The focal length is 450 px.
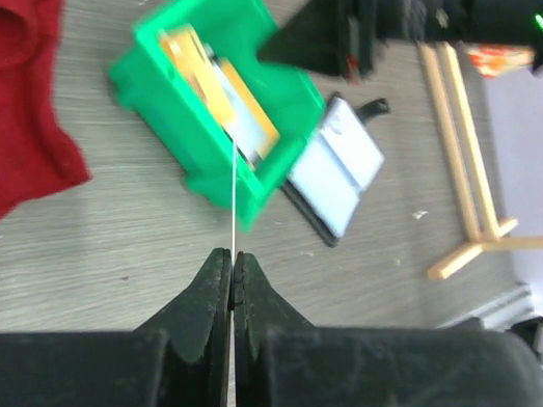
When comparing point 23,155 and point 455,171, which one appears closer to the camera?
point 23,155

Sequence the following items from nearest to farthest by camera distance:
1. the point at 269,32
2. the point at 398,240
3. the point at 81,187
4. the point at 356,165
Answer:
1. the point at 81,187
2. the point at 269,32
3. the point at 356,165
4. the point at 398,240

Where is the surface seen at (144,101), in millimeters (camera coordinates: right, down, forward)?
(-96, -78, 333)

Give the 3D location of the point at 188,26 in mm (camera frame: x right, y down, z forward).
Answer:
(-69, -147, 366)

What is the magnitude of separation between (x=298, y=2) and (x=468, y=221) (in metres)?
0.416

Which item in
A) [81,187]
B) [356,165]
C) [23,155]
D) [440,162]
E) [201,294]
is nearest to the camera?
[201,294]

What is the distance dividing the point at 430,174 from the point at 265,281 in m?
0.599

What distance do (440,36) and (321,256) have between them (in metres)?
0.262

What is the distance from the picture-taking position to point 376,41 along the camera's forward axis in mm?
305

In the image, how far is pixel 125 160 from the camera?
0.348 meters

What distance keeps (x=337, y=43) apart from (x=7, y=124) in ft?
0.772

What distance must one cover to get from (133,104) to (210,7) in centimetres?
10.0

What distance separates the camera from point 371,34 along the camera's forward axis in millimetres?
297

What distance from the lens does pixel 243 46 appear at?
1.260 feet

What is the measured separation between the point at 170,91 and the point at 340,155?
0.253m

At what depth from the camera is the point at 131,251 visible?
0.344 meters

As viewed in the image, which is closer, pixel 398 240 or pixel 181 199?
pixel 181 199

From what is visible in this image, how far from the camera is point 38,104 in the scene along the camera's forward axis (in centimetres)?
28.6

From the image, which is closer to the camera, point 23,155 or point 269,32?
point 23,155

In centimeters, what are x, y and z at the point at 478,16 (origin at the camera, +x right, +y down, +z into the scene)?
(12.2, -11.1, 27.4)

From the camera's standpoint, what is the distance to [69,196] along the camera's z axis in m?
0.315

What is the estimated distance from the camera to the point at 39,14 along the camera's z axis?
275 mm

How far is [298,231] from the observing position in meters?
0.469
